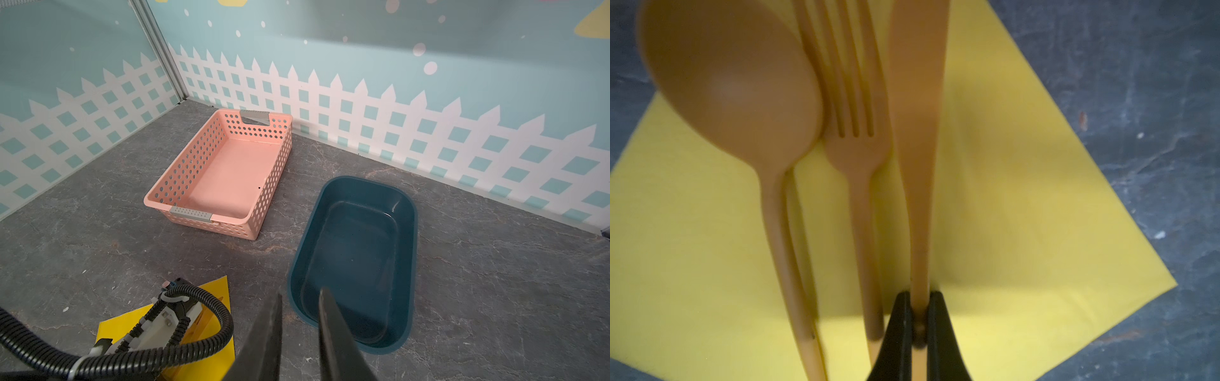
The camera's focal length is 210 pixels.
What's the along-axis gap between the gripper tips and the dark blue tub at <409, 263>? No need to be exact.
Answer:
Roughly 16 cm.
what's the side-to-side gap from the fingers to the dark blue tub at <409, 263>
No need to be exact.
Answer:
16 cm right.
